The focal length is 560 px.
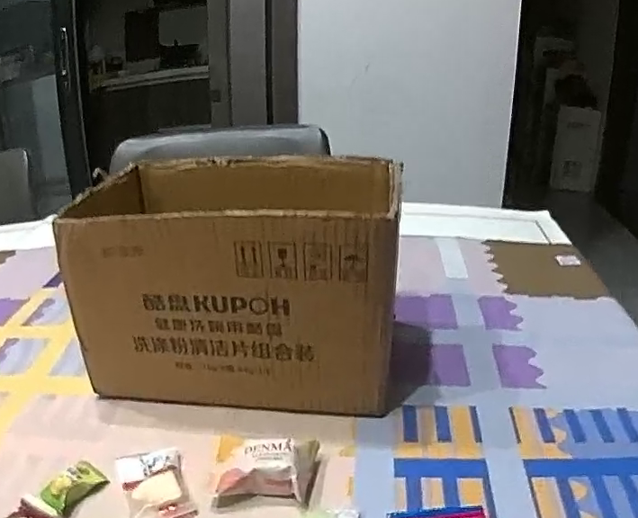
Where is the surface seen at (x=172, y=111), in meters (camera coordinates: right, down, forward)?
(-0.989, -1.024, 3.594)

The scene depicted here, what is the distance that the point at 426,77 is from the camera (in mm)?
1489

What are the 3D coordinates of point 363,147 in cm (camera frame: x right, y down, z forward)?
(12.1, -32.5, 159.1)

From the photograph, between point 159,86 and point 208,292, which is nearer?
point 208,292

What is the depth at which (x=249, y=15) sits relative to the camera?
5.247 feet

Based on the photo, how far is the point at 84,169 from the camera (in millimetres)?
1780

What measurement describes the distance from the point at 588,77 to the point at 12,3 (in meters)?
3.43

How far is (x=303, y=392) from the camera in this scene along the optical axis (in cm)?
38.5

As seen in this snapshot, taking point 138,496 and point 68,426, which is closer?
point 138,496

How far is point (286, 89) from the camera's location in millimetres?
1545

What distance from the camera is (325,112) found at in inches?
61.34

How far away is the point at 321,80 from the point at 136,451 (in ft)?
4.36

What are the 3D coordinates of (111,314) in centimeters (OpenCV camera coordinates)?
(-15.0, 3.4, 38.1)

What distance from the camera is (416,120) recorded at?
5.061 ft

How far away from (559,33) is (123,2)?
123.71 inches

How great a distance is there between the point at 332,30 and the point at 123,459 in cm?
136.9

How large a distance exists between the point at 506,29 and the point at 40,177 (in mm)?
1600

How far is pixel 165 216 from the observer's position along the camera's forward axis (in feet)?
1.13

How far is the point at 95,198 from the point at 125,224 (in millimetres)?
91

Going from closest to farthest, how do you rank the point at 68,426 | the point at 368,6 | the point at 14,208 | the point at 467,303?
the point at 68,426 → the point at 467,303 → the point at 14,208 → the point at 368,6

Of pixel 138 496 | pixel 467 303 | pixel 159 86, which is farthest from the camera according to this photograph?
pixel 159 86

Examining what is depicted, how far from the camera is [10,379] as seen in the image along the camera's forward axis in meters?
0.46
